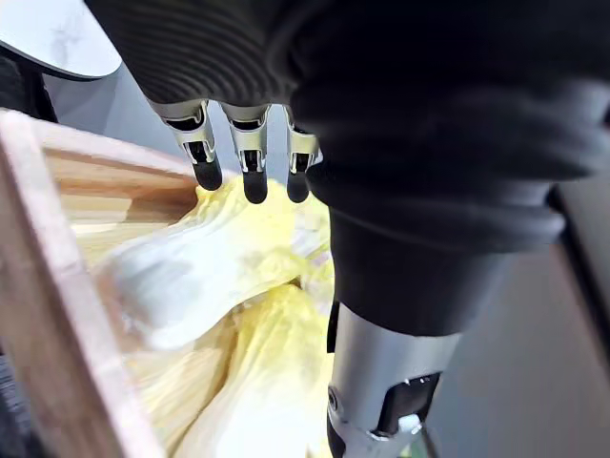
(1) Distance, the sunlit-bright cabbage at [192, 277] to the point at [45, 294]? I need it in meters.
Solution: Close to 0.078 metres.
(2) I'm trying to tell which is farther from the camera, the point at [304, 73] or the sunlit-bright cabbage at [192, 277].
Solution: The sunlit-bright cabbage at [192, 277] is more distant.
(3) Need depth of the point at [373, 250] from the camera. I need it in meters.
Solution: Around 0.060 metres.
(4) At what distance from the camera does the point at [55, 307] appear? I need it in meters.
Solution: The point at [55, 307] sits about 0.102 metres away.
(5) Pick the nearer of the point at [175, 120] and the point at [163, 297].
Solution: The point at [175, 120] is closest.
